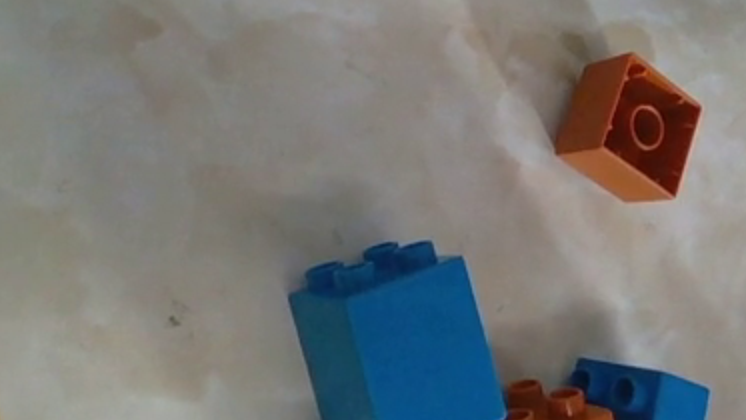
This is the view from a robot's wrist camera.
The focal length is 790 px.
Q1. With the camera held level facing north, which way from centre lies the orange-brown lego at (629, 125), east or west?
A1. East.

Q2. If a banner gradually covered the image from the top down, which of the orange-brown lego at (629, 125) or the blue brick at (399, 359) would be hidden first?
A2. The orange-brown lego.

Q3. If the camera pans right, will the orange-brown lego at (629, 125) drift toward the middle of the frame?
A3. Yes.

